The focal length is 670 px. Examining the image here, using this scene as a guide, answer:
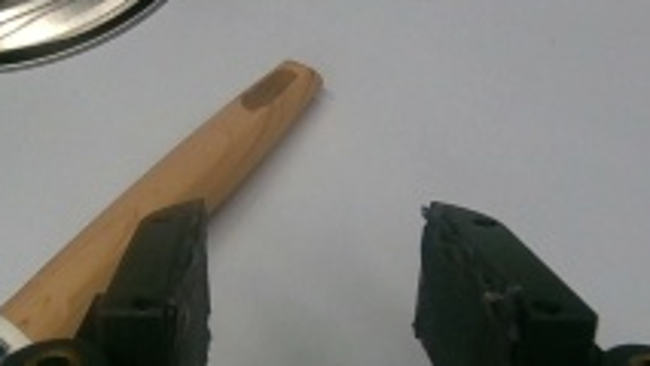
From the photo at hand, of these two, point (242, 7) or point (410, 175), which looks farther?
point (242, 7)

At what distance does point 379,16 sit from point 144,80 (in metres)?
0.087

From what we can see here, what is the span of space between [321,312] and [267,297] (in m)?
0.015

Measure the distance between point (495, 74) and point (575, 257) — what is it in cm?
7.1

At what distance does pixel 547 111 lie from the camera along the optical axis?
0.710 ft

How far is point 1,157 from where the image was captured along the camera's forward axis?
20.7 cm

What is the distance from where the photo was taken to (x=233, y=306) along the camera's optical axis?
174 millimetres

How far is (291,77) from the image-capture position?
21.1cm

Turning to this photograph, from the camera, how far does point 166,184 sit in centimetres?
17.8

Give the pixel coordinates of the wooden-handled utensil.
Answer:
(166, 202)

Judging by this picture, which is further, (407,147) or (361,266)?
(407,147)

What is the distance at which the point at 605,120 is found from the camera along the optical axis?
21.4 centimetres

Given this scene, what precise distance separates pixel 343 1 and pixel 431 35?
0.036m

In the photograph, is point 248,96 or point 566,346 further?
point 248,96

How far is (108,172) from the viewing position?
0.203 meters

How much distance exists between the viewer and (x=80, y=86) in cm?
22.7

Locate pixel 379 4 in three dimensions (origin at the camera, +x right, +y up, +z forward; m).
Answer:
(0.019, 0.065, 0.251)

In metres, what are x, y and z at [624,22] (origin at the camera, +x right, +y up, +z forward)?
(0.100, 0.054, 0.241)
